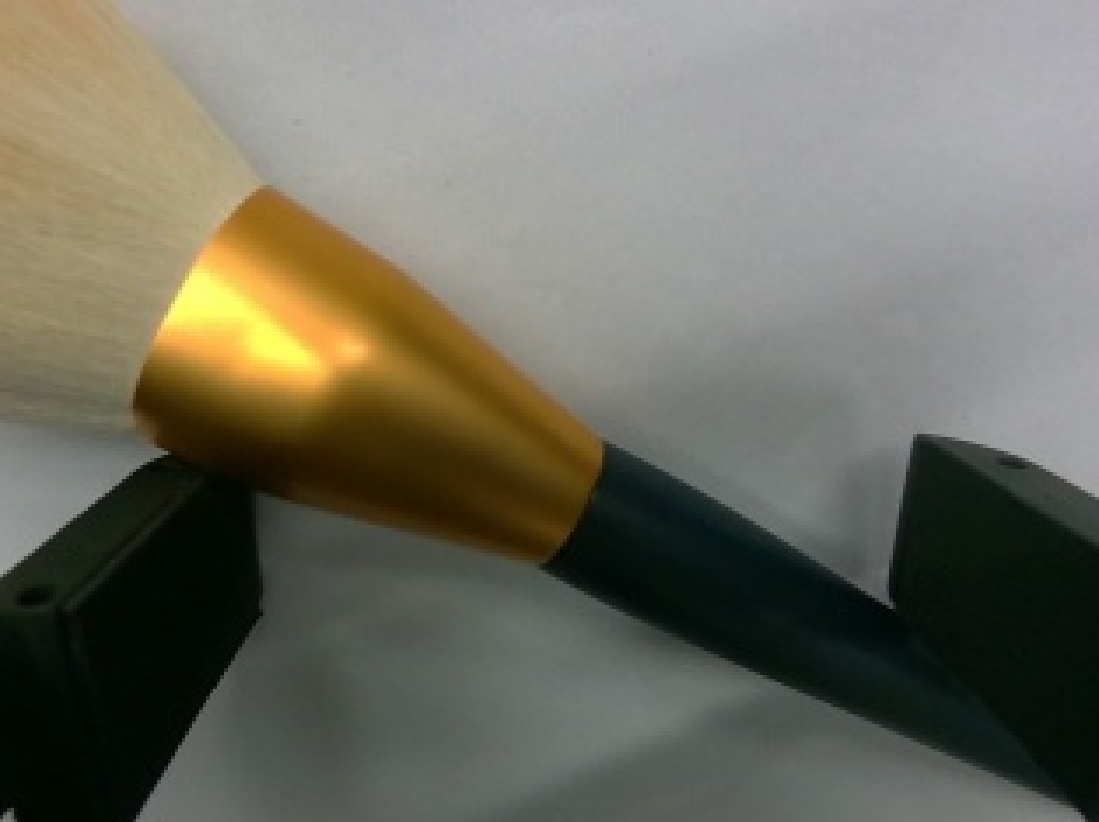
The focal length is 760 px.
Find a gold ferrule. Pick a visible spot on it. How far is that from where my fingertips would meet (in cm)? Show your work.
Where the fingertips would meet: pixel (578, 470), depth: about 11.4 cm
Gold ferrule: pixel (320, 386), depth: about 7.3 cm
Forward = object depth - fingertip depth = 7.3 - 11.4 = -4.1 cm
Right of the fingertips: about -2.8 cm
Down from the fingertips: about -1.1 cm
Total distance = sqrt(forward^2 + right^2 + down^2) = sqrt((-4.1)^2 + (-2.8)^2 + (-1.1)^2) = 5.1 cm
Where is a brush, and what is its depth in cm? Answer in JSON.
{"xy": [47, 260], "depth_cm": 7.3}
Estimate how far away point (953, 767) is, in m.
0.10
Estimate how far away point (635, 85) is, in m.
0.09
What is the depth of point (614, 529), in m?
0.08
